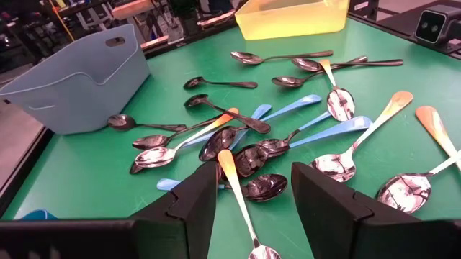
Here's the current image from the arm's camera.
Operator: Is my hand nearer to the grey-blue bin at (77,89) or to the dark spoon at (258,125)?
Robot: the dark spoon
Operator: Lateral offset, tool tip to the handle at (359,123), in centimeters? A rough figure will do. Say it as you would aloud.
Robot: right: fourteen centimetres
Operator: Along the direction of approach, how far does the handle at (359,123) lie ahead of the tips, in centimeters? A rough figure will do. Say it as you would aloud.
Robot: eighteen centimetres
